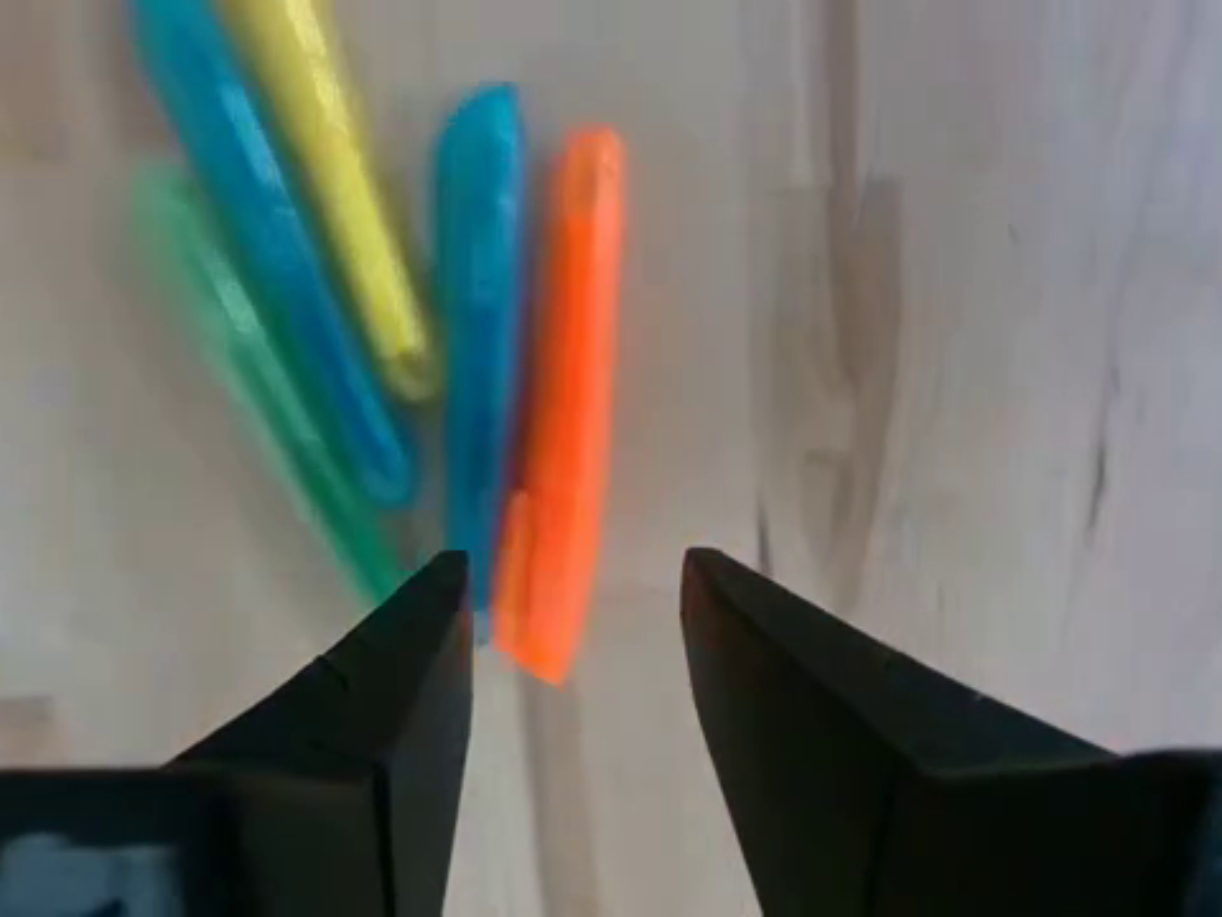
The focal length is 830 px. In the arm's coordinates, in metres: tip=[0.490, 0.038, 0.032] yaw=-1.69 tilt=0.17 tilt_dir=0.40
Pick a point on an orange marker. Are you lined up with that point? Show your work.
Orange marker: pixel (556, 505)
Spot straight below the gripper: (594, 533)
Error right in the image: about -0.006 m
Error up in the image: about 0.005 m
Image right, in the arm's axes = (cos(yaw), sin(yaw)) = (cos(-1.69), sin(-1.69)) = (-0.119, -0.993)
Image up, in the arm's axes = (-sin(yaw), cos(yaw)) = (0.993, -0.119)
Move = error right * image right + error up * image up = -0.006 * (-0.119, -0.993) + 0.005 * (0.993, -0.119) = (0.006, 0.005) m
Goal = tip + move = (0.490, 0.038) + (0.006, 0.005) = (0.496, 0.043) m
Length of the move = sqrt(0.006^2 + 0.005^2) = 0.008 m
Lined up (within 0.02 m)? 0.008 < 0.02, so yes
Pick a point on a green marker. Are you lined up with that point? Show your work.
Green marker: pixel (250, 365)
Spot straight below the gripper: (594, 533)
Error right in the image: about -0.056 m
Error up in the image: about 0.027 m
Image right, in the arm's axes = (cos(yaw), sin(yaw)) = (cos(-1.69), sin(-1.69)) = (-0.119, -0.993)
Image up, in the arm's axes = (-sin(yaw), cos(yaw)) = (0.993, -0.119)
Move = error right * image right + error up * image up = -0.056 * (-0.119, -0.993) + 0.027 * (0.993, -0.119) = (0.033, 0.052) m
Goal = tip + move = (0.490, 0.038) + (0.033, 0.052) = (0.523, 0.090) m
Length of the move = sqrt(0.033^2 + 0.052^2) = 0.062 m
Lined up (within 0.02 m)? 0.062 >= 0.02, so no
